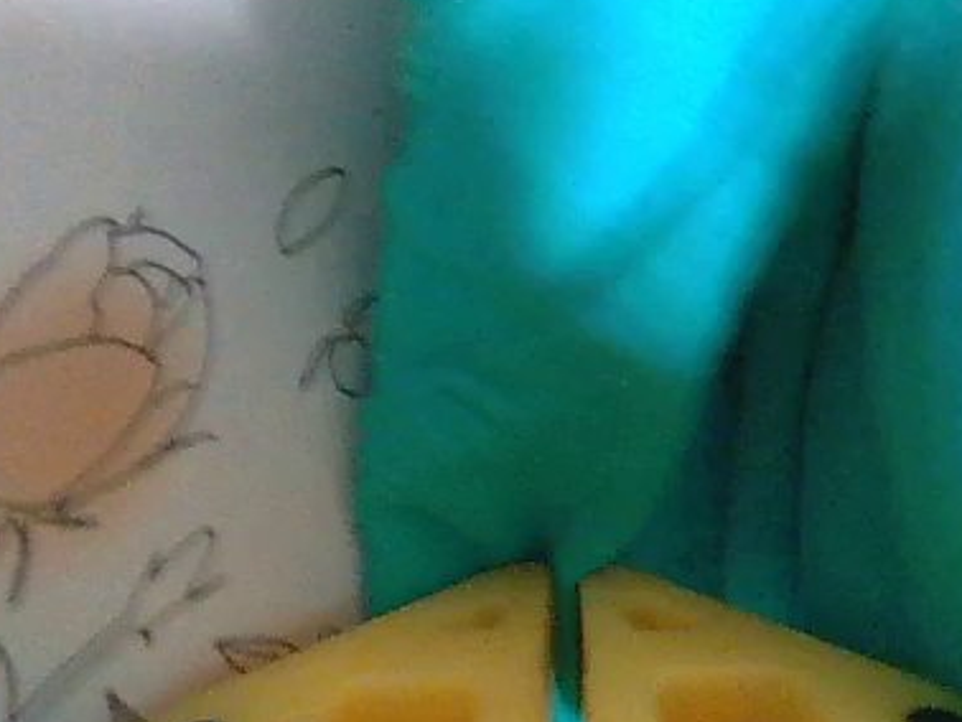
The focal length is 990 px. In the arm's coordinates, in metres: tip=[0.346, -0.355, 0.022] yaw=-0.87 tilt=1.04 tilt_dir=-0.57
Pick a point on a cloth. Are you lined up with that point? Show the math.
Cloth: at (942, 273)
Where the gripper would land if lowered vertically: (562, 610)
Offset right in the image ~ -0.005 m (as if seen from straight overhead; perspective puts the point's pixel right of the landing spot)
Offset up in the image ~ 0.037 m
Image right, in the arm's axes = (cos(yaw), sin(yaw)) = (cos(-0.87), sin(-0.87)) = (0.645, -0.764)
Image up, in the arm's axes = (-sin(yaw), cos(yaw)) = (0.764, 0.645)
Move = offset right * image right + offset up * image up = -0.005 * (0.645, -0.764) + 0.037 * (0.764, 0.645) = (0.025, 0.028) m
Target = tip + move = (0.346, -0.355) + (0.025, 0.028) = (0.371, -0.327) m
Distance to move = sqrt(0.025**2 + 0.028**2) = 0.038 m
Lined up (within 0.02 m)? 0.038 >= 0.02, so no
